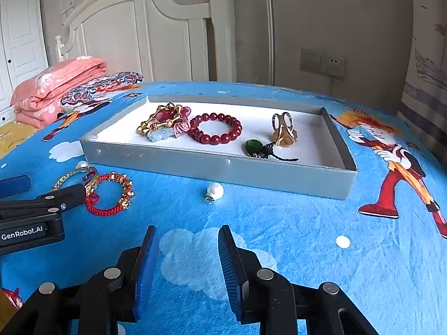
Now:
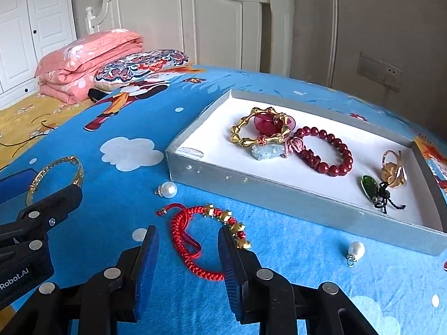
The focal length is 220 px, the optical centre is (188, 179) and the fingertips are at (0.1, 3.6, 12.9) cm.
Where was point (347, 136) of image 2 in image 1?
[244, 115]
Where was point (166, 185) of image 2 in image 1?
[80, 164]
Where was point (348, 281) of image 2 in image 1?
[204, 216]
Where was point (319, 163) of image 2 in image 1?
[201, 135]
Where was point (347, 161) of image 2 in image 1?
[233, 131]
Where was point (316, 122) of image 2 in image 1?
[217, 109]
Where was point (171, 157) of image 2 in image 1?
[82, 143]
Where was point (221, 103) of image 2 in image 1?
[137, 106]
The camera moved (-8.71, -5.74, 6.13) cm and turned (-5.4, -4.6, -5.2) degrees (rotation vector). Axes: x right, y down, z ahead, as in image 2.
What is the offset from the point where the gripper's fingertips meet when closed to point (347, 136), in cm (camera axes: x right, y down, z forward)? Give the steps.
In image 1: (244, 115)
Lens distortion: too large to triangulate
Depth ≈ 23.0 cm
Right of the camera ≈ 21.0 cm
Down from the camera ≈ -5.7 cm
From the fingertips = (right, down, depth) − fingertips = (21.0, -5.7, 23.0) − (0.1, 3.6, 12.9) = (20.9, -9.3, 10.1) cm
Between the fingers? no
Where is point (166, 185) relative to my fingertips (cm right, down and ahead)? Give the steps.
In image 1: (80, 164)
Lens distortion: too large to triangulate
Depth ≈ 18.3 cm
Right of the camera = (x − centre x) × depth ÷ focal length = (166 − 188) × 18.3 ÷ 220 = -1.8 cm
Down from the camera = (y − centre y) × depth ÷ focal length = (185 − 179) × 18.3 ÷ 220 = 0.5 cm
From the fingertips = (right, down, depth) − fingertips = (-1.8, 0.5, 18.3) − (0.1, 3.6, 12.9) = (-1.9, -3.1, 5.4) cm
Between the fingers? no
